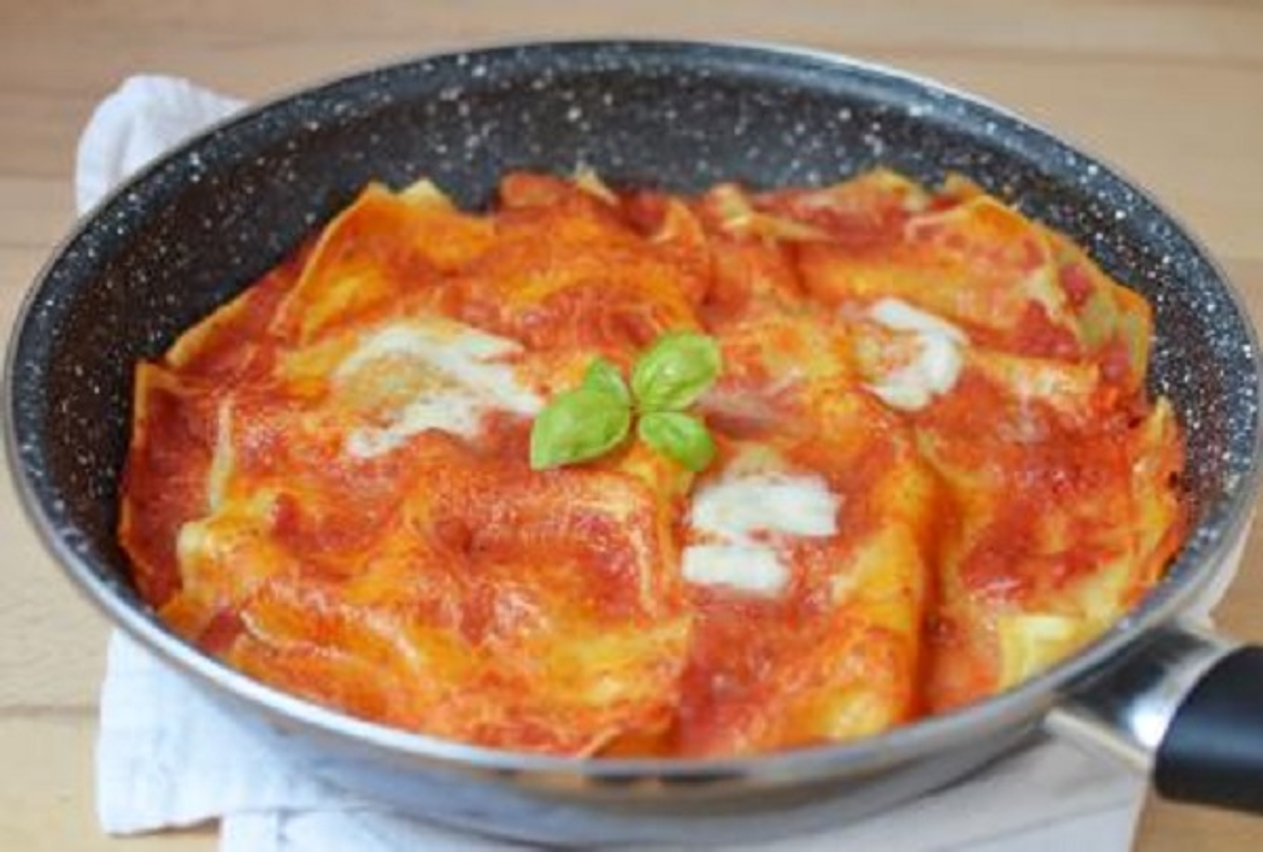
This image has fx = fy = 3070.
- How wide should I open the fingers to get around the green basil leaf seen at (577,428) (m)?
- around 0.015 metres
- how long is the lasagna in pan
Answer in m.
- around 0.237 metres
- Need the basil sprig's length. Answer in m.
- around 0.046 metres
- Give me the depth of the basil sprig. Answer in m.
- around 0.688 metres
